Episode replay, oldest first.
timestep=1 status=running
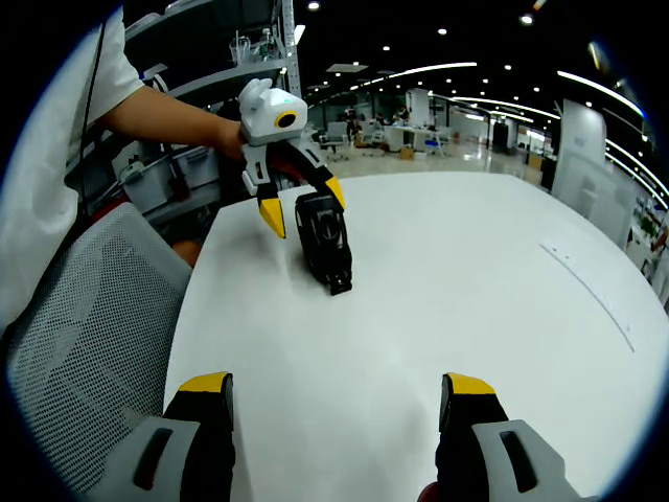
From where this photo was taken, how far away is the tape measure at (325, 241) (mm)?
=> 232 mm
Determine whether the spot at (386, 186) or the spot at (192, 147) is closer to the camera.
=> the spot at (386, 186)
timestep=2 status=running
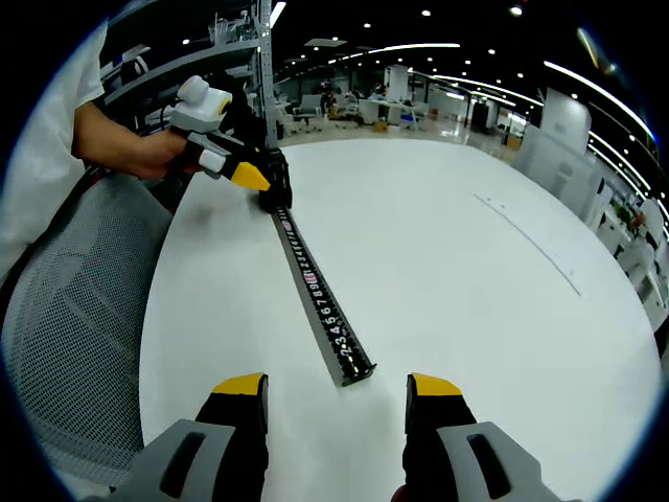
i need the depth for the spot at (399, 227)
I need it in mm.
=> 285 mm
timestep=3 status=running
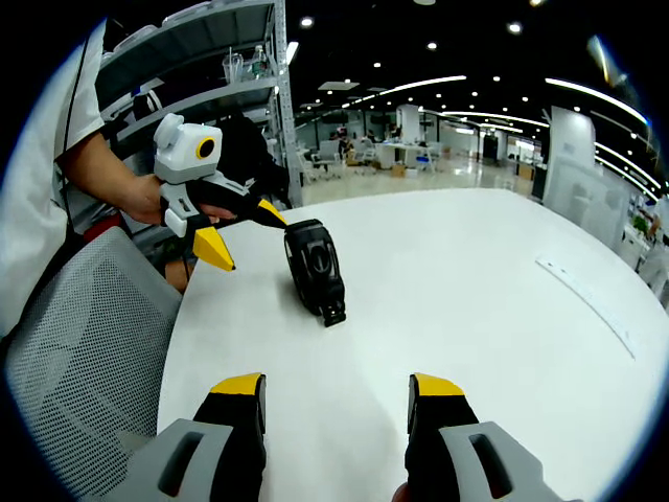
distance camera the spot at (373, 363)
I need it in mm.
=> 184 mm
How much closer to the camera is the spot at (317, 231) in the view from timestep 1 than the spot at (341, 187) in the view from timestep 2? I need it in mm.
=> 145 mm
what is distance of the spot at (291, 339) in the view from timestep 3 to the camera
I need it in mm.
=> 215 mm
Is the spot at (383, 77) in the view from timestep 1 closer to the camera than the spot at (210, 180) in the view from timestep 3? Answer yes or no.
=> no
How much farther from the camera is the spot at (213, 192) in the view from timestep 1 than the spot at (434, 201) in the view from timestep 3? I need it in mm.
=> 421 mm
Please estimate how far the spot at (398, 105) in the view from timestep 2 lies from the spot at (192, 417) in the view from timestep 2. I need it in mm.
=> 5242 mm
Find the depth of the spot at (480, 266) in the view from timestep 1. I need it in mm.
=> 249 mm
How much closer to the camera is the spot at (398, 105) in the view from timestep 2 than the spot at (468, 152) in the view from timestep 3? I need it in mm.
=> 884 mm
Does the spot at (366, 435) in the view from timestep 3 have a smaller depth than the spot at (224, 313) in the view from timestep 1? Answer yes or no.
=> yes
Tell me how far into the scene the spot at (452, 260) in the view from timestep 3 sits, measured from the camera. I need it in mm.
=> 308 mm
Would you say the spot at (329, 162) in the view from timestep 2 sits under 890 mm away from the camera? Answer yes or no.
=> yes
